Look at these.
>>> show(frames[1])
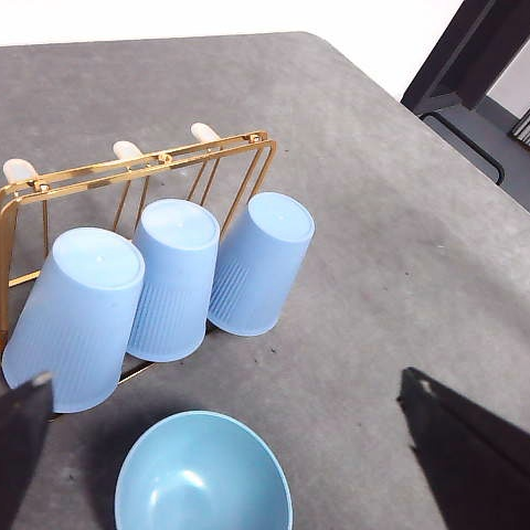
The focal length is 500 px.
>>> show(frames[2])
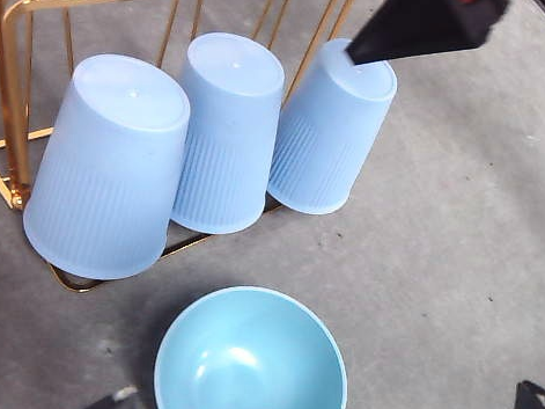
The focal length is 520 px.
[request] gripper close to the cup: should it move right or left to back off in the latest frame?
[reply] right
